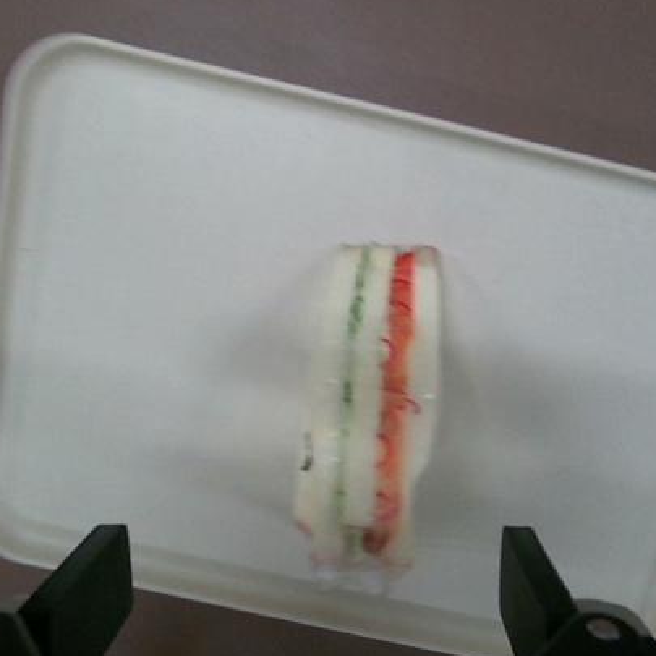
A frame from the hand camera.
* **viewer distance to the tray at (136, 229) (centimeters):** 31
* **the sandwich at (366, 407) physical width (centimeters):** 6
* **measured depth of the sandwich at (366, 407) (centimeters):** 26
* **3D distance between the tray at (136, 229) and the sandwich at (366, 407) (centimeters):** 15
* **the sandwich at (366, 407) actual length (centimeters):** 15
